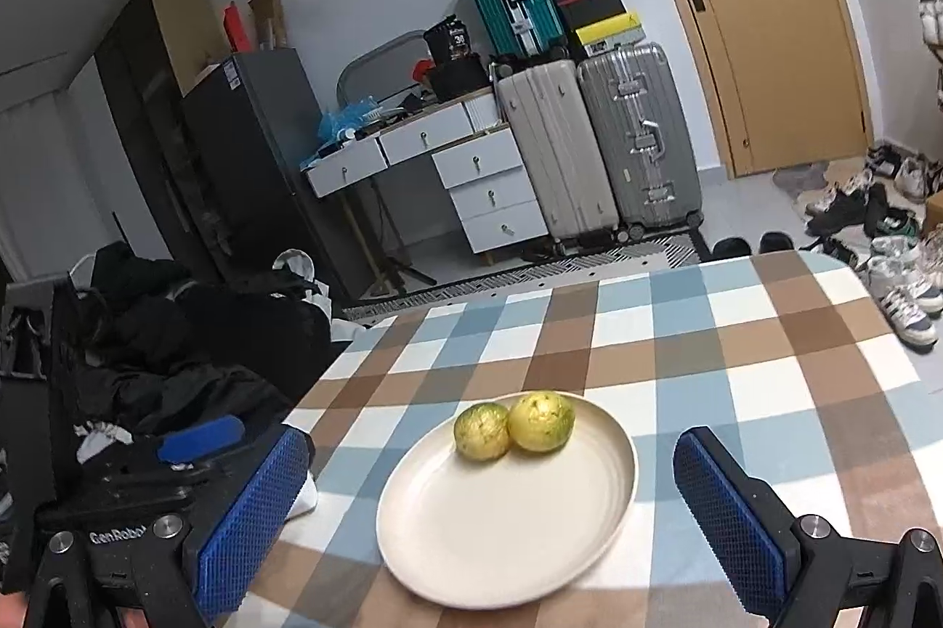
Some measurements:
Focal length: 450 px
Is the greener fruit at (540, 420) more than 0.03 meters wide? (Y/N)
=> Y.
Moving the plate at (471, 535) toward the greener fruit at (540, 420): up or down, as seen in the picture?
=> Up.
